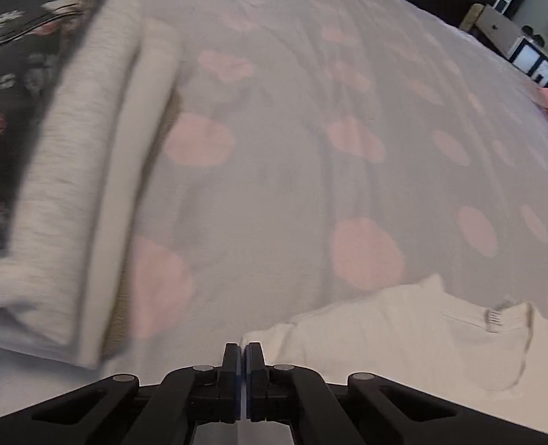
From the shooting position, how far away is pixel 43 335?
114mm

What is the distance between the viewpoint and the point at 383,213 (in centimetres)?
33.4

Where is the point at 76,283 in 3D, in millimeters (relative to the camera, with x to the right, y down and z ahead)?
(-79, 23, 130)

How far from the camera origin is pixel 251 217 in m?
0.281

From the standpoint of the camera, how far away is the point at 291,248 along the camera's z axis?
0.275 m

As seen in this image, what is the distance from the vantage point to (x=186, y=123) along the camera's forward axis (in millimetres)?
323

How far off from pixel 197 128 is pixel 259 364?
0.259 metres

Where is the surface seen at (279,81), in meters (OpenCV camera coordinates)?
(0.008, -0.169, 0.415)

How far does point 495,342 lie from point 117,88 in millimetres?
366

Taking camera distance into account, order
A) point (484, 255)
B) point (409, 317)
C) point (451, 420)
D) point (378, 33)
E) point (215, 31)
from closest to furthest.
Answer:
point (451, 420) < point (409, 317) < point (484, 255) < point (215, 31) < point (378, 33)

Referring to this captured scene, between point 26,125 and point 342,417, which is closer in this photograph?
point 342,417

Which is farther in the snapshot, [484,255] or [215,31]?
[215,31]

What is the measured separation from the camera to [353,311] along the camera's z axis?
24.6cm

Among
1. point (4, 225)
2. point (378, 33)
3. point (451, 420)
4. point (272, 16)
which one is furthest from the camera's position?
point (378, 33)

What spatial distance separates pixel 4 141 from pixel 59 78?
2.42 inches

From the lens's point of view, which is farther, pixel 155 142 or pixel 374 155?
pixel 374 155

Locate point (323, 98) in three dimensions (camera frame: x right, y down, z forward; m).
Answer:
(0.061, -0.149, 0.421)

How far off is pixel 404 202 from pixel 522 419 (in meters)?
0.248

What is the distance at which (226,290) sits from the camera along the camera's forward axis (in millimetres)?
237

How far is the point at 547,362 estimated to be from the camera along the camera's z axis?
11.65 inches

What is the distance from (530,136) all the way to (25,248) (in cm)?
93.0

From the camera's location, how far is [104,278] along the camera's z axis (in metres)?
0.159

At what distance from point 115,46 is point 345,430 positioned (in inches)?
8.79
